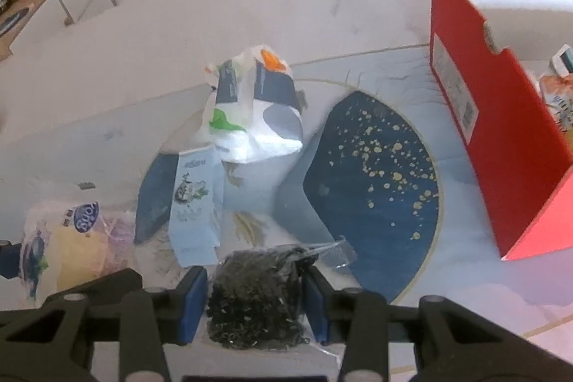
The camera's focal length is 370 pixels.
How wide must the gripper open to fit around the dark snack at (256, 295) in millimeters?
31 mm
Kindly provide the distance between the dark snack at (256, 295) and the red box at (497, 17). I need it in millimeters.
324 mm
The dark snack at (256, 295) — depth in millimeters?
122 mm
